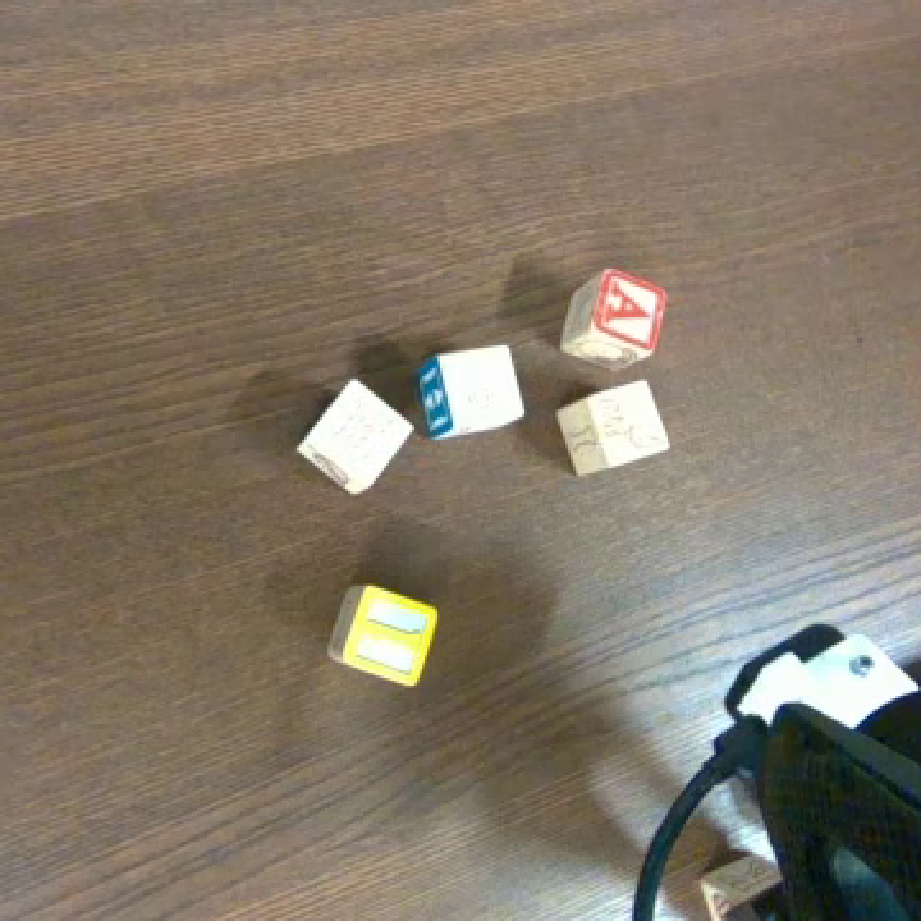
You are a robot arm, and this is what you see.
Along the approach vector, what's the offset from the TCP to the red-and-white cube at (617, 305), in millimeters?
That'd be 274 mm.
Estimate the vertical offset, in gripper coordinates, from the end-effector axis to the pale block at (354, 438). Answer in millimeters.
The TCP, moving up or down in the tool frame to center on the pale block at (354, 438), needs to go 59 mm down.
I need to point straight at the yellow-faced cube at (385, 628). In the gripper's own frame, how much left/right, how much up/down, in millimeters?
It's 9 mm to the right and 118 mm down in the gripper's frame.
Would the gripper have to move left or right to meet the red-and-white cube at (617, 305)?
Confirmed: right.
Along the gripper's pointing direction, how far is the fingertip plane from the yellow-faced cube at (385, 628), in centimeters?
17.8 cm more.
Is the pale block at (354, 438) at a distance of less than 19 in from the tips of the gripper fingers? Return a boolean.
True
